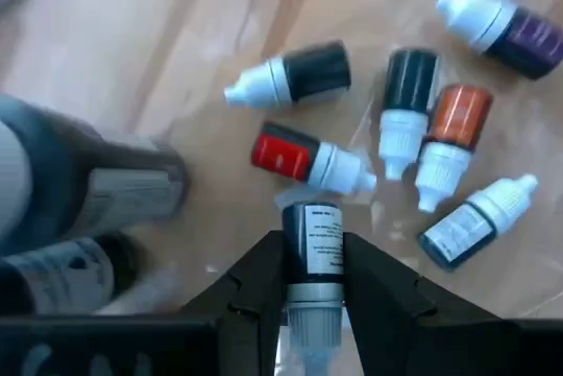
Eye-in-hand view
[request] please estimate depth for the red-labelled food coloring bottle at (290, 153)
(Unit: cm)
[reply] 12.0 centimeters
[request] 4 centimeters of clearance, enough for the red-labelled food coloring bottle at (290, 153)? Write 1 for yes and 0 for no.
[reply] 1
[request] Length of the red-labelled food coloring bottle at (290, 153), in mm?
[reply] 50 millimeters
